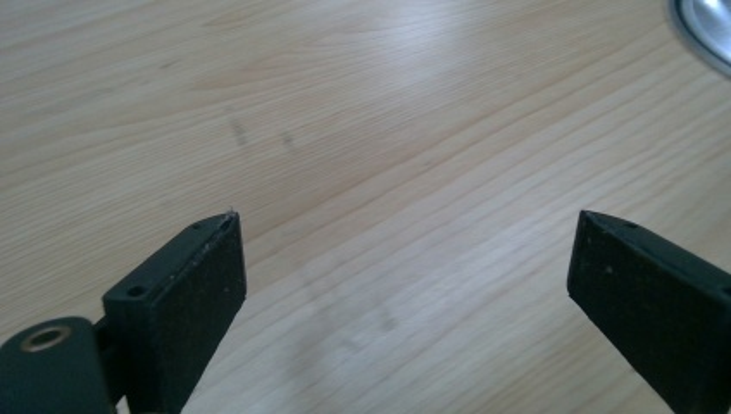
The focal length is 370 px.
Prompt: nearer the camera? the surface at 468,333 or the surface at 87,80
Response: the surface at 468,333

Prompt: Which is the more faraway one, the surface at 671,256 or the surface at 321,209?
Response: the surface at 321,209

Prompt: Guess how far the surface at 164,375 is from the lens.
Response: approx. 6.3 centimetres

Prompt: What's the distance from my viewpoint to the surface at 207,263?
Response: approx. 7.5 centimetres

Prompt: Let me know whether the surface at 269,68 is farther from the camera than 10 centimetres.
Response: yes

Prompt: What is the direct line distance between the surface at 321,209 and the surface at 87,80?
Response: approx. 17.0 centimetres

